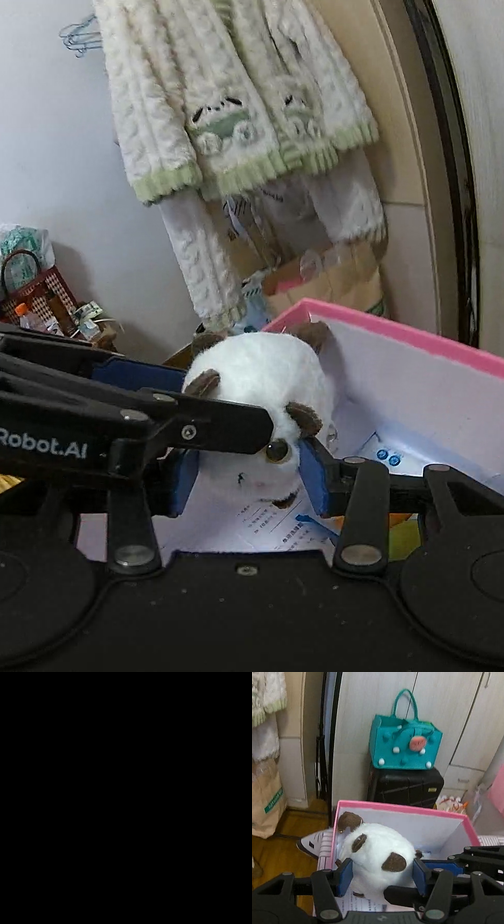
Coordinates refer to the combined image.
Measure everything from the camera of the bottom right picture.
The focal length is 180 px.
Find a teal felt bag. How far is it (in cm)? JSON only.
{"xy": [404, 744], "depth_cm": 69.6}
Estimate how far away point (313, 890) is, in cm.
7.9
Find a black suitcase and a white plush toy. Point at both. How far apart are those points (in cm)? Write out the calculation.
Black suitcase: at (406, 786), depth ≈ 80.4 cm
White plush toy: at (377, 857), depth ≈ 14.3 cm
Offset in the image plane ≈ 21.8 cm
Depth offset = 80.4 − 14.3 = 66.1 cm
Straight-line distance = √(offset in the image plane² + depth offset²) = √(21.8² + 66.1²) = 69.6 cm
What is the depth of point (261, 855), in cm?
91.1
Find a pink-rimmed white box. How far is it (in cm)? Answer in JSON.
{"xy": [398, 810], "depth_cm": 25.5}
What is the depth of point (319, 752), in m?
1.042
